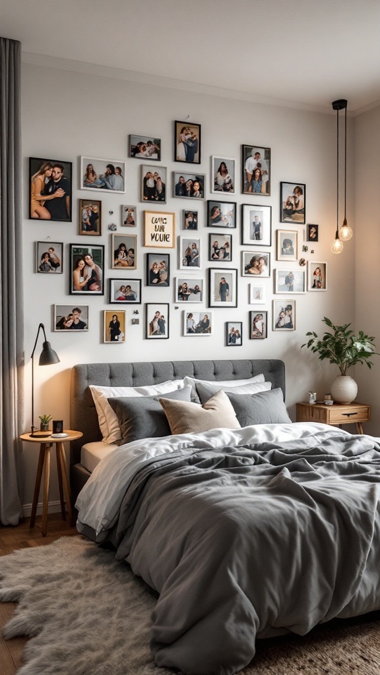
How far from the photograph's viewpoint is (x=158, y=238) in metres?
4.92

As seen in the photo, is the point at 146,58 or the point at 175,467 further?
the point at 146,58

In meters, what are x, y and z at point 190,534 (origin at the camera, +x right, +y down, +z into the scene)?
(0.00, 0.87, 2.69)

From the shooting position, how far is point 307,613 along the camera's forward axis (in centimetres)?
249

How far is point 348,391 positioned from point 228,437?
187 cm

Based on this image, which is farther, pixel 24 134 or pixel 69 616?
pixel 24 134

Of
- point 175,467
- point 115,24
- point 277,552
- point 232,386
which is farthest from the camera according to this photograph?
point 232,386

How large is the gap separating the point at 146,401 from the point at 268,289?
1.77 m

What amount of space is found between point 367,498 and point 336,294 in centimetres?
317

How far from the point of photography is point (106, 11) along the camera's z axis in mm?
3846

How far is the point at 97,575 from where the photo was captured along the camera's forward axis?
327 centimetres

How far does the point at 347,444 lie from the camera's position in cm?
376

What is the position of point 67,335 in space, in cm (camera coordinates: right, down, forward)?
(-92, -1, 461)

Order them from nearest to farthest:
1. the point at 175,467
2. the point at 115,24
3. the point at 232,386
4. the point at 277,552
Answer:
the point at 277,552
the point at 175,467
the point at 115,24
the point at 232,386

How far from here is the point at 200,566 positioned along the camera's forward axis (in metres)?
2.48

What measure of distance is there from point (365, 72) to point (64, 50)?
2307 millimetres

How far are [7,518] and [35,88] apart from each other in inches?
122

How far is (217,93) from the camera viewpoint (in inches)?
202

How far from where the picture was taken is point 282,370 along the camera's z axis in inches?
211

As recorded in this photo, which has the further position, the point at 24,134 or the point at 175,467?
the point at 24,134

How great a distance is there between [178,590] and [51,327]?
2524 millimetres

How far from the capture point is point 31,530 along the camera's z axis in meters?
4.19

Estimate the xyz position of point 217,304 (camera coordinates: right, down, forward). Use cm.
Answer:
(23, -28, 518)
